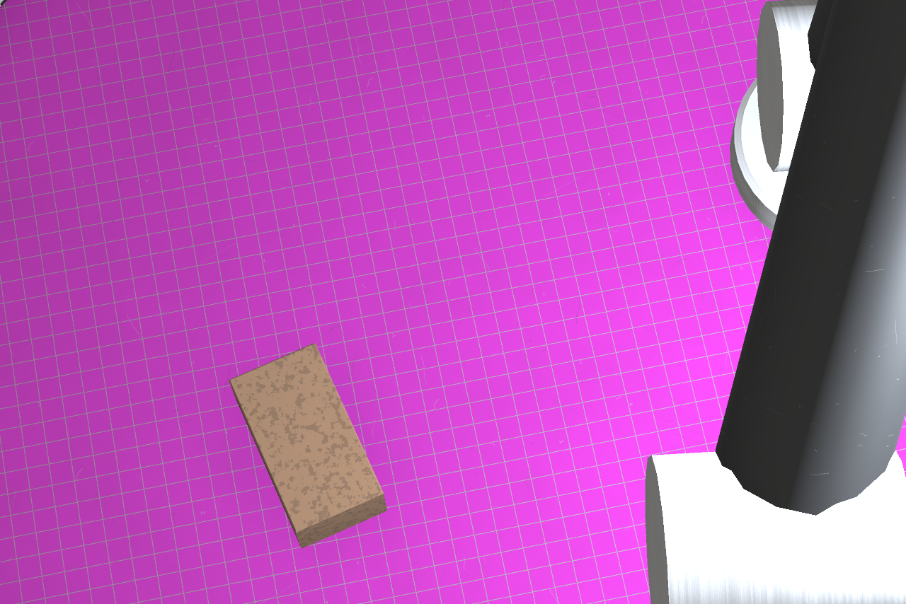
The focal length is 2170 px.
Would you say the box at <308, 445> lies more than 3 m from where the camera is?
=> no
what's the real distance the surface at <761, 100> to the box at <308, 445>
Measure in meters. Just the number.
=> 0.34
Say the depth of the surface at <262, 448>. Measure in meters. Just the number.
=> 1.29
Please estimate how far the surface at <262, 448> lies from the surface at <765, 148>. Measure in meters. Just the number.
=> 0.35
